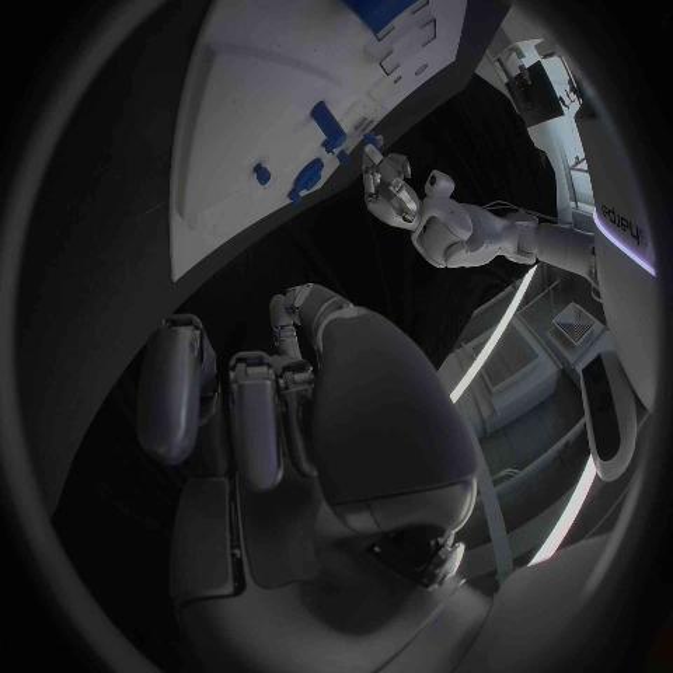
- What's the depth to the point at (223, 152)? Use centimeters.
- About 9.0 cm.
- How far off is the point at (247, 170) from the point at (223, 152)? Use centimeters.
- About 4.4 cm.
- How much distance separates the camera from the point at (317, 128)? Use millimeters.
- About 158 mm.
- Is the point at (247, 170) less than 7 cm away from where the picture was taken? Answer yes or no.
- No.
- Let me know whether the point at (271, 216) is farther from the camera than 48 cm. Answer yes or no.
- No.
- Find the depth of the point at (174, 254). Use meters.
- About 0.146 m.
